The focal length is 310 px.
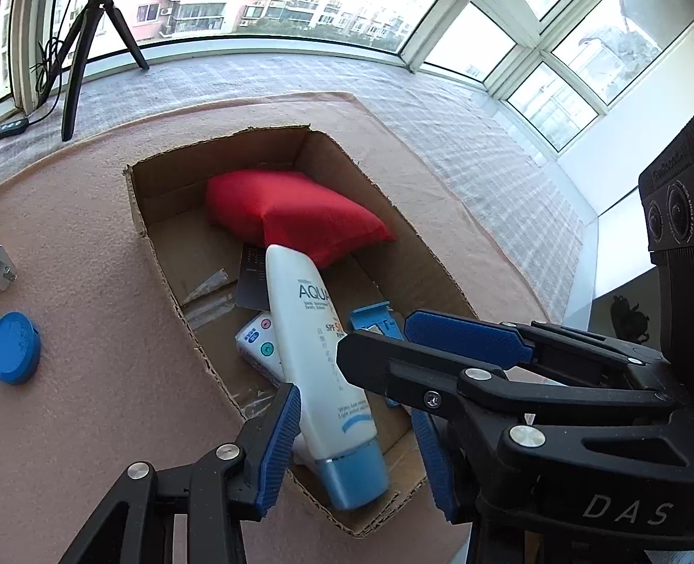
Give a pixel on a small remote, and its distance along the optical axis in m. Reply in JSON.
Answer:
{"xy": [263, 349], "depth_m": 0.173}

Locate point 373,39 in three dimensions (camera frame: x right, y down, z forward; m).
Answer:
(0.060, -0.624, 0.624)

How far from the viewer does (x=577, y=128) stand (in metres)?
1.026

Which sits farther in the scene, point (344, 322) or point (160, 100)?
point (160, 100)

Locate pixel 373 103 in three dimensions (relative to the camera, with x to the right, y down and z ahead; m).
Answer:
(0.045, -0.320, 0.495)

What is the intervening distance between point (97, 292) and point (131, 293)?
2.9 centimetres

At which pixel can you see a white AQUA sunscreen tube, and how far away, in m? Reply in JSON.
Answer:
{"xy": [314, 349], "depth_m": 0.148}

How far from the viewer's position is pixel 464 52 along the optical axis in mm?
871

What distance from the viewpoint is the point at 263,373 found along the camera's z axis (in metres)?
0.180

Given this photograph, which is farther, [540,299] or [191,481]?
[540,299]

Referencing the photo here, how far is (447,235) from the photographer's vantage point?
1.196ft

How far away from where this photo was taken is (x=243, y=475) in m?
0.067

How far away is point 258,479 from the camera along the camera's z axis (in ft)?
0.215

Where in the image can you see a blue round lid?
(14,347)

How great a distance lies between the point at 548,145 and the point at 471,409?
1557 millimetres

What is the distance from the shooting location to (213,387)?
0.179 m

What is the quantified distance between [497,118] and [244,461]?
1.196m

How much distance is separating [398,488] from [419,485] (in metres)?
0.013

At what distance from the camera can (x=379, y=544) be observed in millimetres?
161

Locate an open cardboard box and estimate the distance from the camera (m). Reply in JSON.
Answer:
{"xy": [160, 247], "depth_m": 0.203}

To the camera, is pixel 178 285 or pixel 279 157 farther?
pixel 279 157
